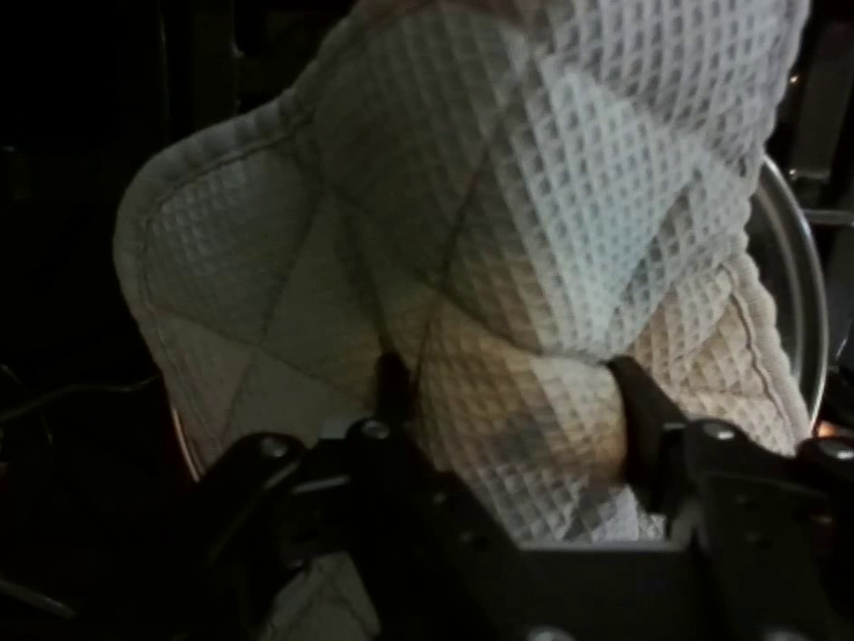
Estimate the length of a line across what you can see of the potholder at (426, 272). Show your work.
True size ≈ 15.8 cm
Edge pixels: (117, 272), (756, 272)
Apparent size = 756 - 117 = 639 px
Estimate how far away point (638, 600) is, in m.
0.086
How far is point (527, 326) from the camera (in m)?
0.133
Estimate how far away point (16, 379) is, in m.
0.277
